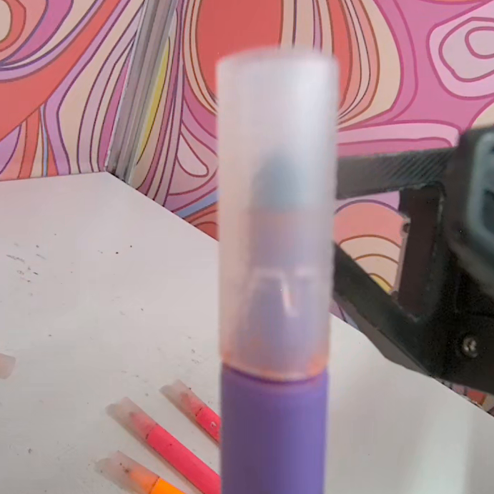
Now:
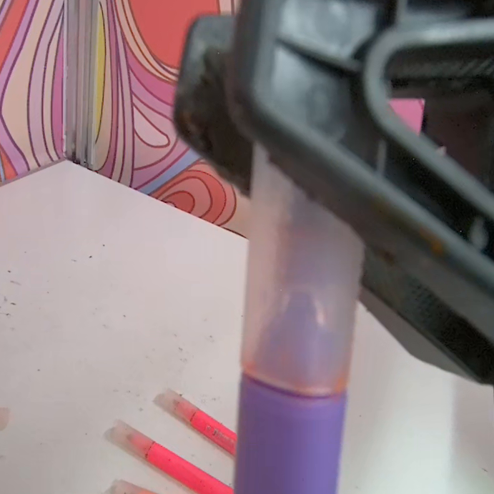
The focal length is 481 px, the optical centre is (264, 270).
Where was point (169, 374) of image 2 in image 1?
[179, 370]
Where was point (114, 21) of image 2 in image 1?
[179, 56]
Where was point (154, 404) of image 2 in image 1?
[161, 393]
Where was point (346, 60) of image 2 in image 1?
moved
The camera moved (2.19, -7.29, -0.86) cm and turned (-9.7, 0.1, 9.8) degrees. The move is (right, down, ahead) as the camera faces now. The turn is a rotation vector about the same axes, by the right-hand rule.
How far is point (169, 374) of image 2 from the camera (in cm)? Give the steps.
Match in image 1: (179, 370)
Lens distortion: small, but non-square pixels can throw off triangulation
Depth: about 48.0 cm
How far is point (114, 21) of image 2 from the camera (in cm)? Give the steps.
Match in image 1: (179, 56)
Lens distortion: small, but non-square pixels can throw off triangulation
Depth: about 73.4 cm
